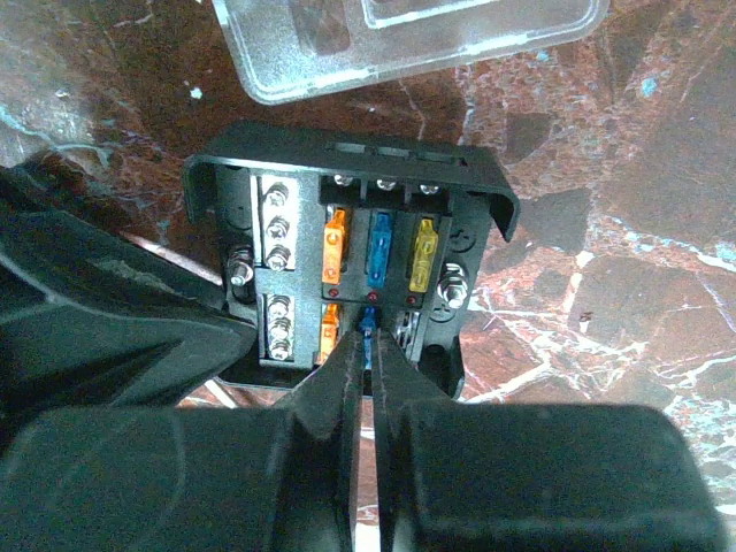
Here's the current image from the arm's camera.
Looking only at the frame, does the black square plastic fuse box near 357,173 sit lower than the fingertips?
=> no
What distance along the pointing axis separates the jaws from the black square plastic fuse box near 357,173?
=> 11 millimeters
